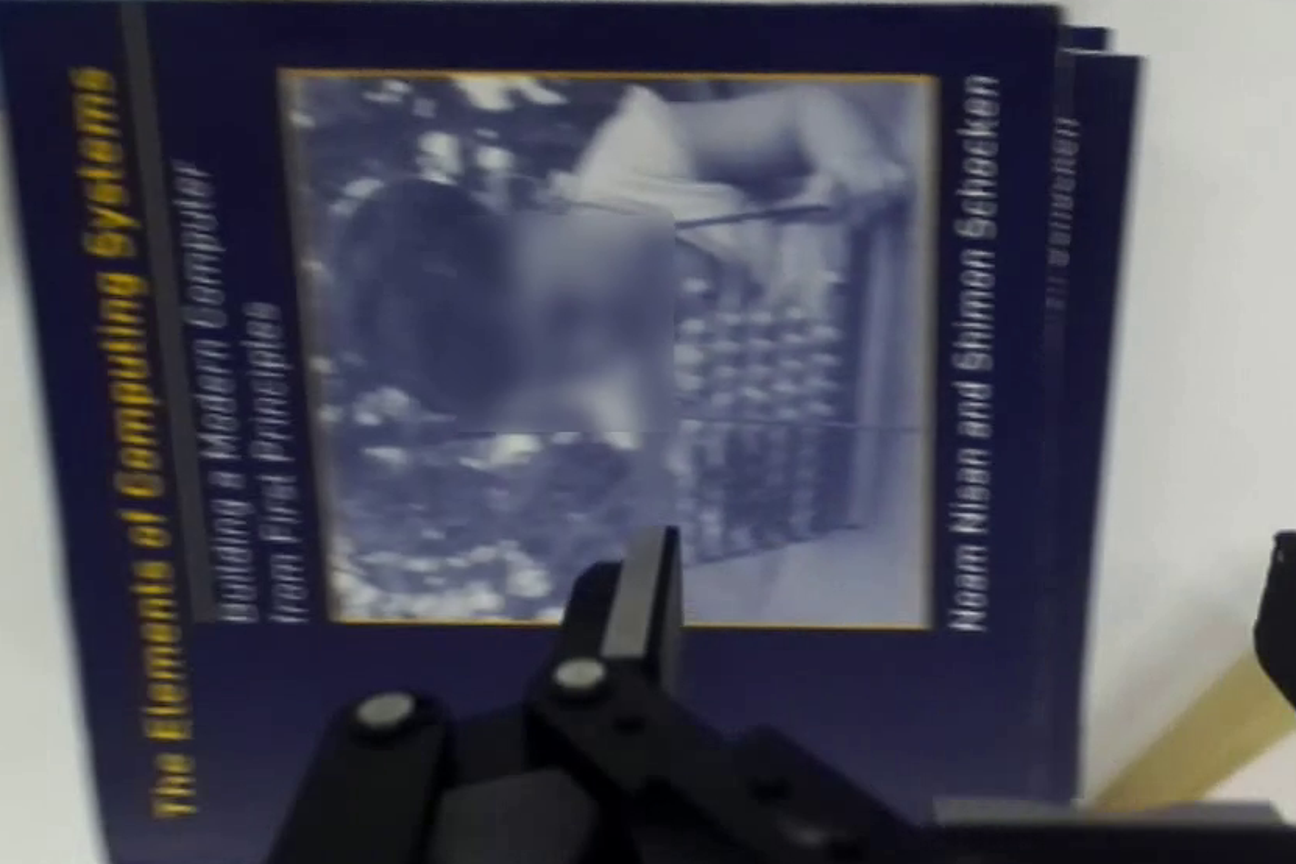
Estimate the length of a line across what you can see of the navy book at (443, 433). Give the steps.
Physical size ~ 23.8 cm
Opposite edges: (50, 433), (1100, 433)
Size in the image = 1100 - 50 = 1050 px
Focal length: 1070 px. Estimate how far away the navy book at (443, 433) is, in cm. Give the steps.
Depth = focal length * physical size / size in the image = 1070 * 23.8 / 1050 = 24.3 cm
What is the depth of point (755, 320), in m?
0.235
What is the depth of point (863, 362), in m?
0.237
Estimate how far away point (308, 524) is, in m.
0.244
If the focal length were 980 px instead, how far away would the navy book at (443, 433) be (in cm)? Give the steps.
Depth = focal length * physical size / size in the image = 980 * 23.8 / 1050 = 22.2 cm
